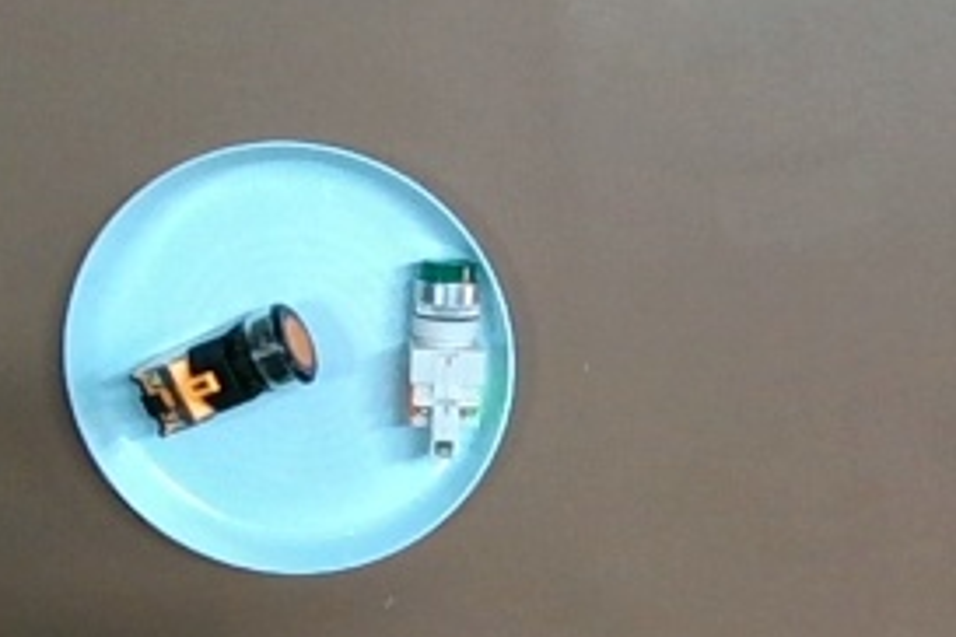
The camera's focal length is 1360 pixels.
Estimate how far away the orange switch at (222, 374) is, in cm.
54.7
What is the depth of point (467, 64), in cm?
55.6
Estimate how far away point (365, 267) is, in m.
0.573
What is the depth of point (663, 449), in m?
0.616
